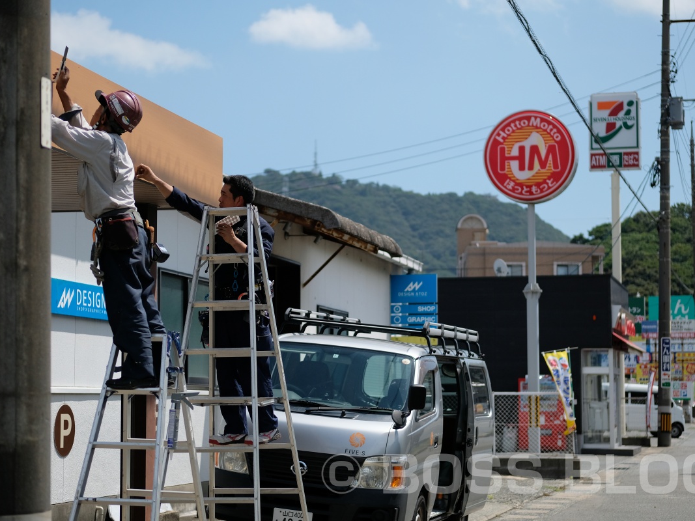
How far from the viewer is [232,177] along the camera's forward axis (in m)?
6.74

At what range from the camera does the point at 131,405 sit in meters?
9.63

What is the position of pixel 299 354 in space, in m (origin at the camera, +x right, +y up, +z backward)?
(-0.50, -0.99, -9.90)

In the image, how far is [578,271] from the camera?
248ft

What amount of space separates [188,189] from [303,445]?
2.61 meters

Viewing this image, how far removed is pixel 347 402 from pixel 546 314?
1979 cm

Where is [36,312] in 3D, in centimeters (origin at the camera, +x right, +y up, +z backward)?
(-121, -20, -369)

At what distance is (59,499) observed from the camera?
9.44 m

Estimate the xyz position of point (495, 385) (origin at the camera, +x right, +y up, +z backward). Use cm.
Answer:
(453, -384, -2895)

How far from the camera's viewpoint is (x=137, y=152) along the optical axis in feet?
25.8

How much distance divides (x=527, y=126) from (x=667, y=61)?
1152cm

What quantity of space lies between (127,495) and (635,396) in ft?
102

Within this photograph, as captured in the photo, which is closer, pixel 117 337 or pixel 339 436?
pixel 117 337

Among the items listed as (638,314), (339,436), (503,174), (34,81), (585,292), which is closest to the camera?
(34,81)

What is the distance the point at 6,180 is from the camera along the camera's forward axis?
3.67 metres

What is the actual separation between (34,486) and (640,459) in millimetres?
22886

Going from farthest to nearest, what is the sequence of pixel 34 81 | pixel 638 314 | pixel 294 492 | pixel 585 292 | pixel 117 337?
pixel 638 314 > pixel 585 292 > pixel 294 492 > pixel 117 337 > pixel 34 81

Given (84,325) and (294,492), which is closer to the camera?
(294,492)

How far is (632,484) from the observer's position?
17801mm

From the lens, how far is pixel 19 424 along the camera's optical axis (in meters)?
3.59

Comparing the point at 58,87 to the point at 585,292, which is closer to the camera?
the point at 58,87

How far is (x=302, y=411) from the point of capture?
9143mm

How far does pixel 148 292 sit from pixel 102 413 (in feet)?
2.71
